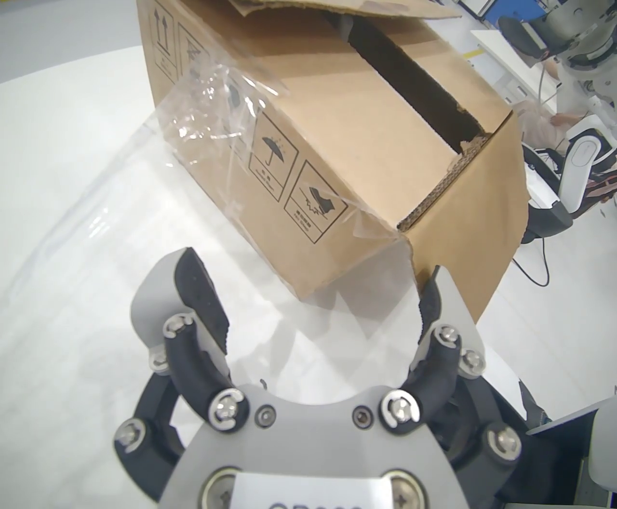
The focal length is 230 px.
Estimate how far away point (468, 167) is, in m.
0.157
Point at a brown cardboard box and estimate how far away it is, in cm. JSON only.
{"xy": [367, 149], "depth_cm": 12.8}
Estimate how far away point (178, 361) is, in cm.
7.1
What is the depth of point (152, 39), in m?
0.149
